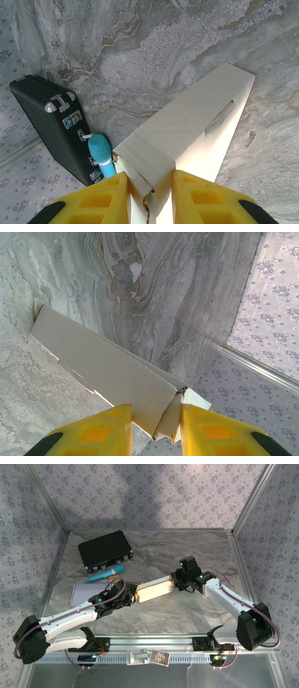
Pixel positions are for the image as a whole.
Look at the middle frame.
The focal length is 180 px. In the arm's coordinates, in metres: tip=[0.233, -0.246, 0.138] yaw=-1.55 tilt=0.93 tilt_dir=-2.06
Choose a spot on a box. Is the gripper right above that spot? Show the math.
Box: at (107, 367)
Spot straight below the gripper: (108, 374)
Offset right in the image: about 0.001 m
Offset up in the image: about 0.005 m
Image right, in the arm's axes = (cos(yaw), sin(yaw)) = (cos(-1.55), sin(-1.55)) = (0.021, -1.000)
Image up, in the arm's axes = (-sin(yaw), cos(yaw)) = (1.000, 0.021)
Move = offset right * image right + offset up * image up = 0.001 * (0.021, -1.000) + 0.005 * (1.000, 0.021) = (0.005, -0.001) m
Target = tip + move = (0.233, -0.246) + (0.005, -0.001) = (0.238, -0.247) m
Length of the move = sqrt(0.005^2 + (-0.001)^2) = 0.005 m
Lined up (within 0.02 m)? 0.005 < 0.02, so yes
